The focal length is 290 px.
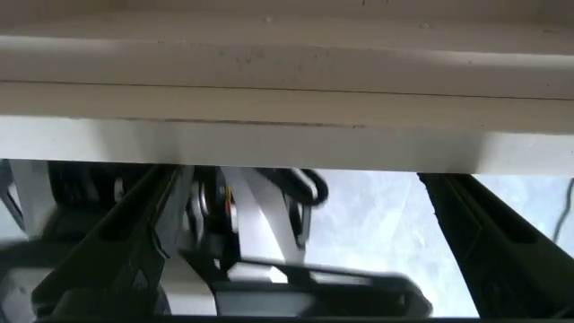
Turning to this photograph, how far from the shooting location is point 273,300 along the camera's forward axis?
12.29 inches

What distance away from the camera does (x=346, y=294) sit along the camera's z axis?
0.312 metres

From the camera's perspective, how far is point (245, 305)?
1.030ft

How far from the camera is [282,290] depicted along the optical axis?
0.312 meters

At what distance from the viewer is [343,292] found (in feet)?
1.029

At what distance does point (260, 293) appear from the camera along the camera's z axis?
312 mm

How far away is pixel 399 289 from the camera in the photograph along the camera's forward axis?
1.031 ft
